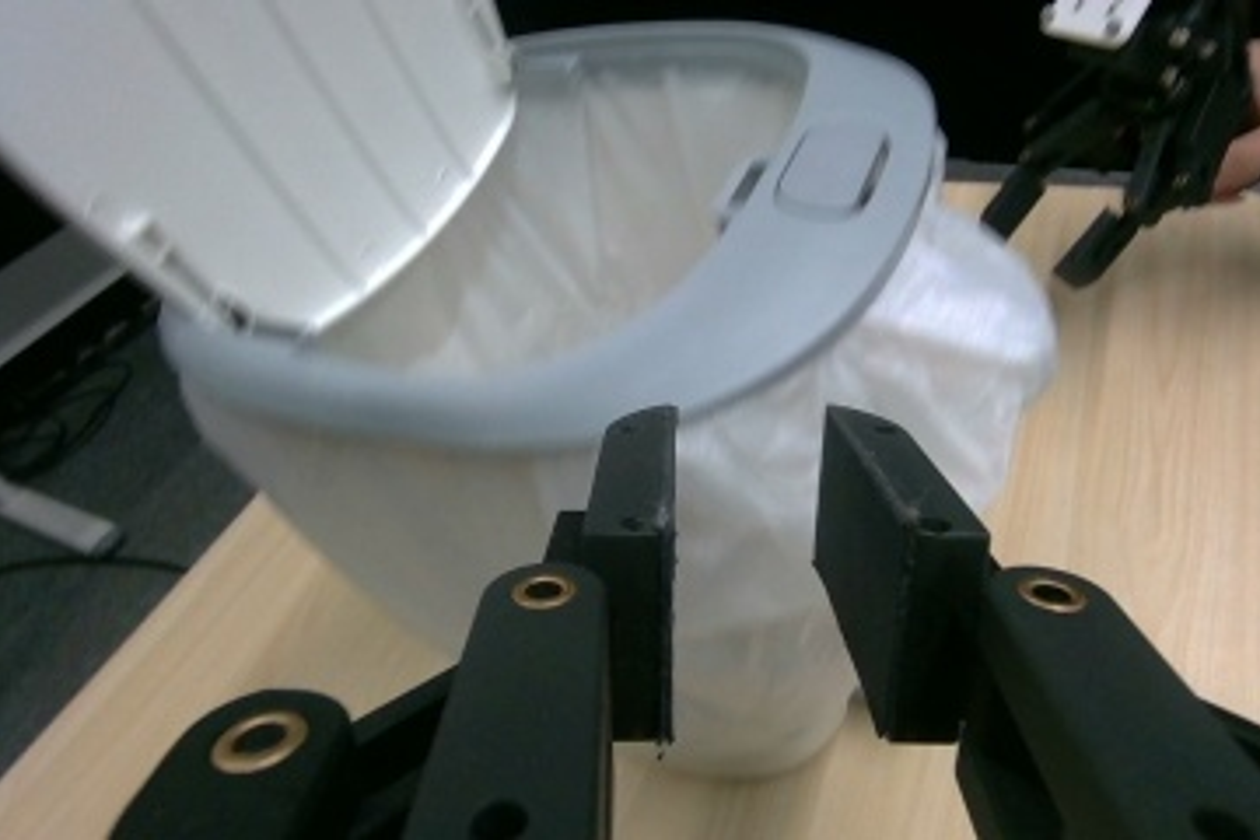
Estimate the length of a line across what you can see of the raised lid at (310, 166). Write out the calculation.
Physical size ≈ 13.9 cm
Edge pixels: (12, 166), (484, 166)
Size in pixels = 484 - 12 = 472 px
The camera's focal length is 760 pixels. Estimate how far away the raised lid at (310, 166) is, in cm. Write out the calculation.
Distance from the camera = focal length × physical size / size in pixels = 760 × 13.9 / 472 = 22.4 cm
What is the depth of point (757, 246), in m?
0.17
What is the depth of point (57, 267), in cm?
171.5
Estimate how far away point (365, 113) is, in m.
0.24
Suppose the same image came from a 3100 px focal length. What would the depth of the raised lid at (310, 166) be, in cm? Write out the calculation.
Distance from the camera = focal length × physical size / size in pixels = 3100 × 13.9 / 472 = 91.3 cm
